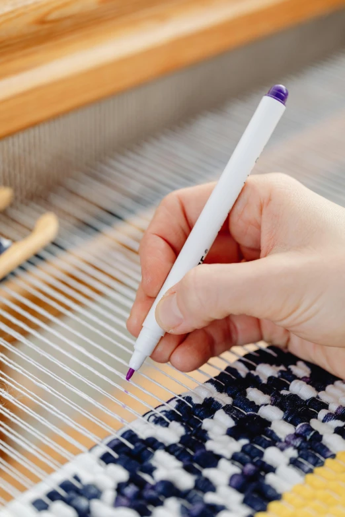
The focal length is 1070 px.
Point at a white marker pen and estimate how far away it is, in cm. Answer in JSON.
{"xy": [215, 211], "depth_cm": 43.3}
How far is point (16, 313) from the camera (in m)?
0.454
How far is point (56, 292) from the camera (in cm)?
47.1
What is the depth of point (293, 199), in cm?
42.4
